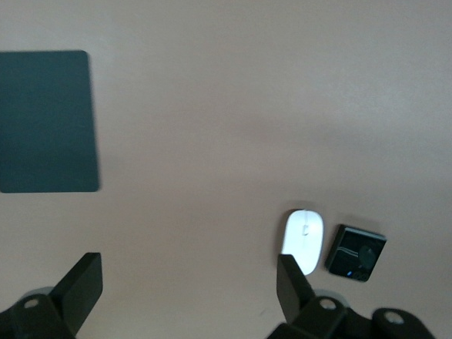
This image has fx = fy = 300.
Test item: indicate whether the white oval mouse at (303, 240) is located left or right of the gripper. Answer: right
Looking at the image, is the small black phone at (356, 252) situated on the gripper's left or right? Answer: right
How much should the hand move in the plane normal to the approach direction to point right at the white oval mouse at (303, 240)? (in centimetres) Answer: right by 15.7 cm and down by 9.1 cm
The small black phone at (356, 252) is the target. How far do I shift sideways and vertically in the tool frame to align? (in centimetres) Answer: right by 24.9 cm and down by 11.8 cm
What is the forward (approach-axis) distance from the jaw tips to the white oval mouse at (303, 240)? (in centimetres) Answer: 28.5 cm
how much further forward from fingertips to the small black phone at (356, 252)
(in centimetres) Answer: 30.5 cm
